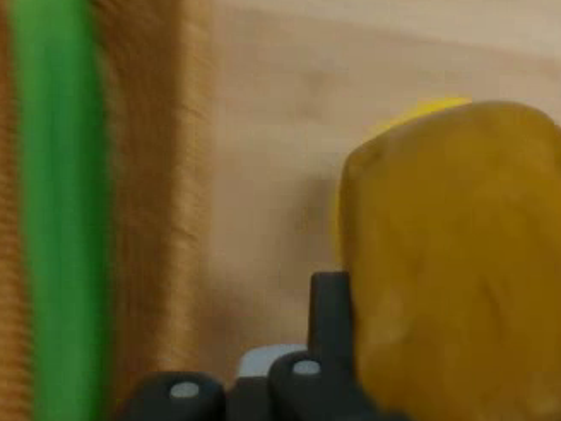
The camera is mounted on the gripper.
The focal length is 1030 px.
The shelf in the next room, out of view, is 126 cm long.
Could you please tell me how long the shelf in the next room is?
The shelf in the next room is 126 cm long.

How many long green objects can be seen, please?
Just one.

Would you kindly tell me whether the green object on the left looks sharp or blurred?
It looks blurred.

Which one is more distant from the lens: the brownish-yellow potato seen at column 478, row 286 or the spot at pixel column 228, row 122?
The spot at pixel column 228, row 122, by depth.

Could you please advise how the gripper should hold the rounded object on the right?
Gently but firmly, without squeezing hard.

